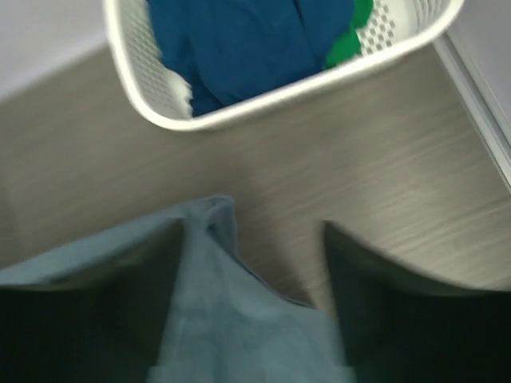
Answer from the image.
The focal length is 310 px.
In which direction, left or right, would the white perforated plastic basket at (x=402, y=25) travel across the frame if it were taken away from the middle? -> Right
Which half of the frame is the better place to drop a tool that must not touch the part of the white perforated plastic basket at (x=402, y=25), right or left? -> Left
